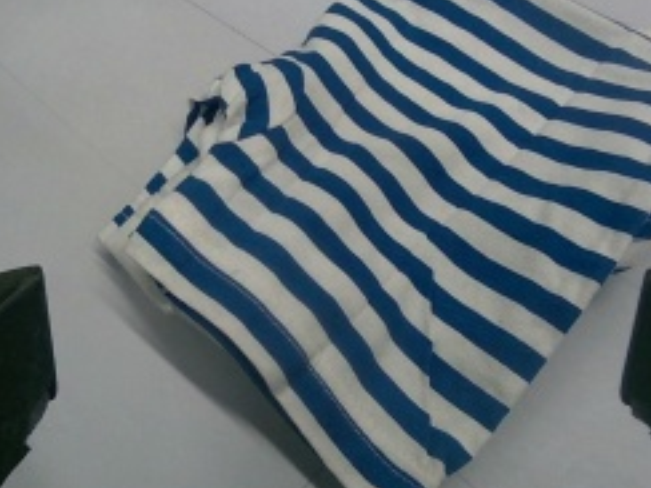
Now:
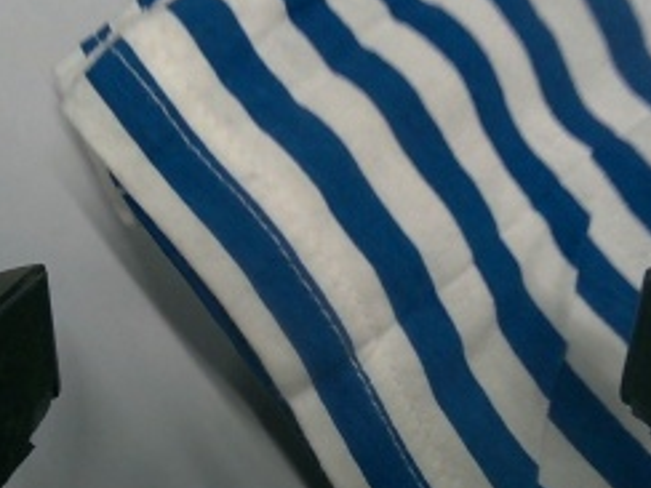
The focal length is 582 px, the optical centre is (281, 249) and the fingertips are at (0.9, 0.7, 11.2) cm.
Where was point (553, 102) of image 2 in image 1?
[400, 212]
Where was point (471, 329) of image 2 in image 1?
[375, 342]
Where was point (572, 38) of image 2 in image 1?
[403, 176]
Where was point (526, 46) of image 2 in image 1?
[378, 184]
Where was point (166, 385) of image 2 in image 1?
[194, 422]
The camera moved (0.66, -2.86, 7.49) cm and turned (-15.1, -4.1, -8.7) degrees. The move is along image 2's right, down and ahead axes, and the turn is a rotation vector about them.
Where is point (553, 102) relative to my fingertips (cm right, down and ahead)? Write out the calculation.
Match in image 1: (400, 212)
Lens distortion: small
With the camera's turn undone = (400, 212) rotated by (15.1, 4.1, 8.7) degrees = (468, 74)
Shift in x = 468 - 553 = -85 px
Pixels from centre = 468 - 281 = 187 px
Depth = (focal length × move right - pixels from centre × move ahead) / shift = (582 × 0.66 - 187 × 7.49) / (-85) = (384.12 - 1400.63) / (-85) = -1016.51 / (-85) = 12.0 cm
Right of the camera = (x - centre x) × depth / focal length = (553 - 281) × 12.0 / 582 = 5.6 cm
Down from the camera = (y - centre y) × depth / focal length = (102 - 249) × 12.0 / 582 = -3.0 cm
From the fingertips = (right, down, depth) - fingertips = (5.6, -3.0, 12.0) - (0.9, 0.7, 11.2) = (4.7, -3.7, 0.8) cm
Between the fingers? no
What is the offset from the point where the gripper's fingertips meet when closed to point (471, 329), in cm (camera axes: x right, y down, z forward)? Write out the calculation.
Match in image 1: (375, 342)
Lens distortion: small
With the camera's turn undone = (375, 342) rotated by (15.1, 4.1, 8.7) degrees = (414, 205)
Shift in y = 205 - 329 = -124 px
Pixels from centre = 205 - 249 = -44 px
Depth = (focal length × move down - pixels from centre × move ahead) / shift = (582 × (-2.86) - (-44) × 7.49) / (-124) = (-1664.52 - (-329.56)) / (-124) = -1334.96 / (-124) = 10.8 cm
Right of the camera = (x - centre x) × depth / focal length = (471 - 281) × 10.8 / 582 = 3.5 cm
Down from the camera = (y - centre y) × depth / focal length = (329 - 249) × 10.8 / 582 = 1.5 cm
From the fingertips = (right, down, depth) - fingertips = (3.5, 1.5, 10.8) - (0.9, 0.7, 11.2) = (2.6, 0.8, -0.4) cm
Between the fingers? maybe
